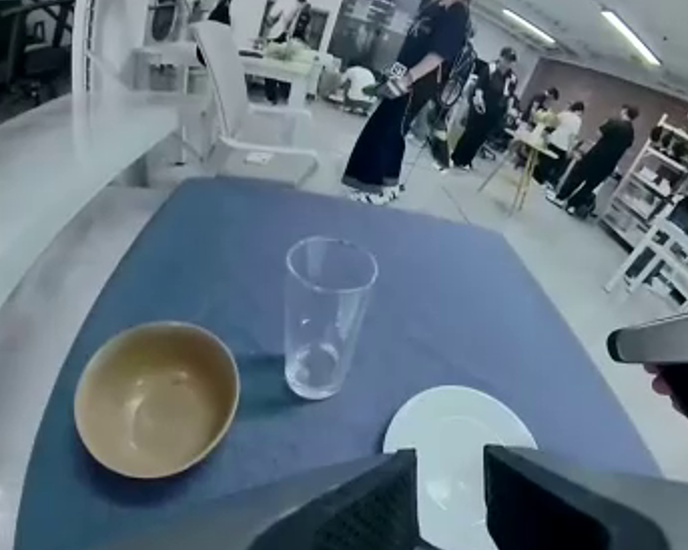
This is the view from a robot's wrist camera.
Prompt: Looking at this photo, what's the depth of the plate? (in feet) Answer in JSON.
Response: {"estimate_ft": 0.8}

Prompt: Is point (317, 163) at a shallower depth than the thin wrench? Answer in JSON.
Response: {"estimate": null}

